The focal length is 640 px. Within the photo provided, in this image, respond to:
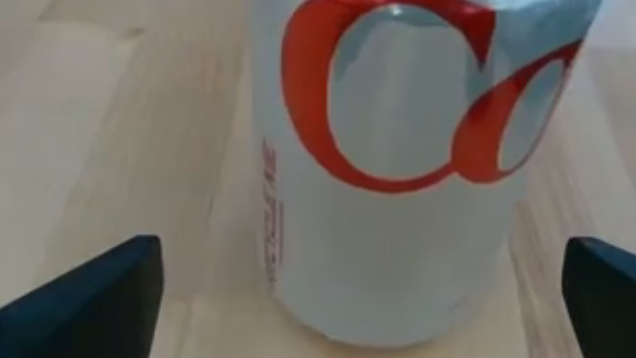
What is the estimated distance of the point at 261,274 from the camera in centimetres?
18.8

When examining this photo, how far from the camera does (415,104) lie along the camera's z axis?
106 millimetres

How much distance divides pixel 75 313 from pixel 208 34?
206 mm

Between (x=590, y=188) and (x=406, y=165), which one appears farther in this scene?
(x=590, y=188)

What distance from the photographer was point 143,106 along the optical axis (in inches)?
9.19

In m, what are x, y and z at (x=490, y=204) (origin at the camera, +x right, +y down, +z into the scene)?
(0.036, 0.005, 0.134)

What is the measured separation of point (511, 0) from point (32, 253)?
15.6cm

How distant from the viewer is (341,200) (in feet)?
0.417

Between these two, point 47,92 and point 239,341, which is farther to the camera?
point 47,92

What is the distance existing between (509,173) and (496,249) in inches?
1.30

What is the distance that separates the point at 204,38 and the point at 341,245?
0.509 ft

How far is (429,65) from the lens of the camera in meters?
0.101

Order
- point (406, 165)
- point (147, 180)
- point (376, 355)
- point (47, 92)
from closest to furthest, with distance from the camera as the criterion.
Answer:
1. point (406, 165)
2. point (376, 355)
3. point (147, 180)
4. point (47, 92)

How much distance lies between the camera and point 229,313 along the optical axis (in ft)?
0.586

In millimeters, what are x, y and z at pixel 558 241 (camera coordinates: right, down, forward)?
(75, 19, 202)

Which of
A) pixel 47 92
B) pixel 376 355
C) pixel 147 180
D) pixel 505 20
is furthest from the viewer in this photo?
pixel 47 92

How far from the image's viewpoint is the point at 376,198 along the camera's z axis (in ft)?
0.408

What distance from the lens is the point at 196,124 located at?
22.9cm

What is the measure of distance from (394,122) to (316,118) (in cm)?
1.4

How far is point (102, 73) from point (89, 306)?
0.185m

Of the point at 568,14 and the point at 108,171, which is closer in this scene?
the point at 568,14

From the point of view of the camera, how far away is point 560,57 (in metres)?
0.107

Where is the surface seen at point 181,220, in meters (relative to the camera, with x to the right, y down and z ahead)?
(-0.043, 0.013, 0.200)
